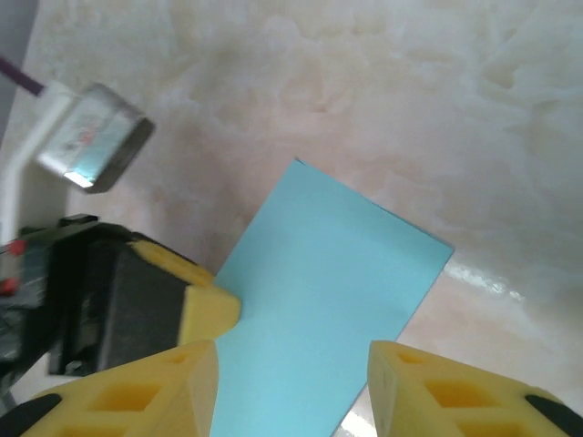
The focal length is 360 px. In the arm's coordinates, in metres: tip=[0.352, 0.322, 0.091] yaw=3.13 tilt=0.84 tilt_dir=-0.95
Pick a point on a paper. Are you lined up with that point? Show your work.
Paper: pixel (329, 272)
Where the gripper would land if it went straight down: (392, 330)
Error right in the image ≈ -0.027 m
Error up in the image ≈ 0.027 m
Image right, in the arm's axes = (cos(yaw), sin(yaw)) = (cos(3.13), sin(3.13)) = (-1.000, 0.012)
Image up, in the arm's axes = (-sin(yaw), cos(yaw)) = (-0.012, -1.000)
Move = error right · image right + error up · image up = -0.027 · (-1.000, 0.012) + 0.027 · (-0.012, -1.000) = (0.027, -0.027) m
Goal = tip + move = (0.352, 0.322) + (0.027, -0.027) = (0.379, 0.295) m
Length of the move = √(0.027² + (-0.027)²) = 0.038 m
Lined up (within 0.02 m)? 0.038 ≥ 0.02, so no
